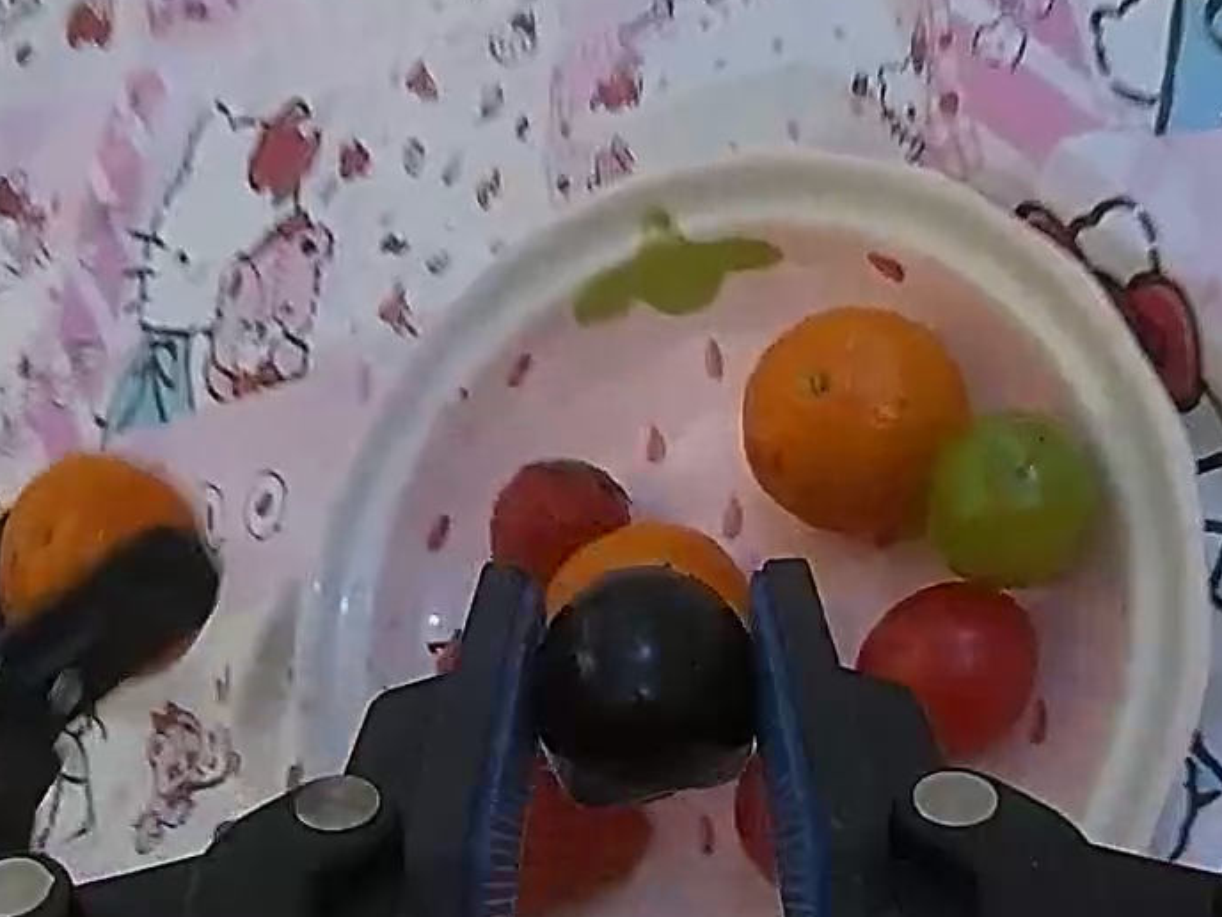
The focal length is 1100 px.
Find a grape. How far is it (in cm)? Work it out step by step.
Pixel: (1015, 498)
Edge pixels: (993, 587), (1036, 414)
Size in pixels = √((1036 − 993)² + (587 − 414)²) = 178 px
True size ≈ 3.1 cm
Depth = focal length × true size ÷ size in pixels = 1100 × 3.1 ÷ 178 = 19.2 cm
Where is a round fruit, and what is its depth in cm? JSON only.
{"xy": [647, 679], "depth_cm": 10.5}
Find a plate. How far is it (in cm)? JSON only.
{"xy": [1118, 382], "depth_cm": 17.9}
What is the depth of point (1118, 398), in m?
0.179
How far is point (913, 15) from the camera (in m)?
0.239
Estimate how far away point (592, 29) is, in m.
0.301
